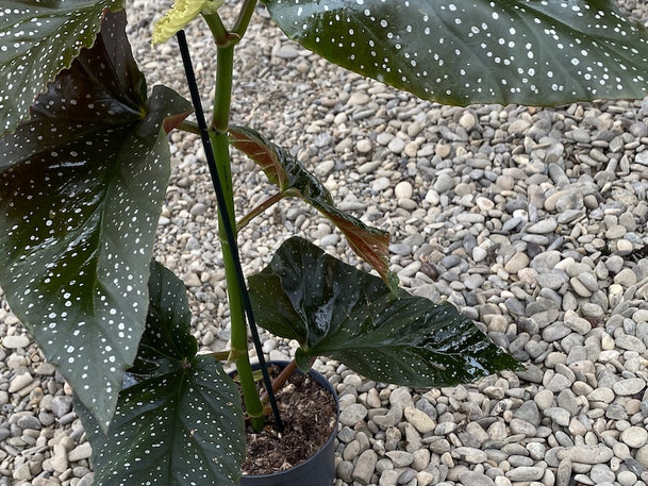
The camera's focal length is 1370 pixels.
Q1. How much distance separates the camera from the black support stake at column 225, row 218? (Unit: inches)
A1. About 46.7in from the camera.

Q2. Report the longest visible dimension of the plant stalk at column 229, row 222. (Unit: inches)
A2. I'd put the plant stalk at column 229, row 222 at 14.4in.

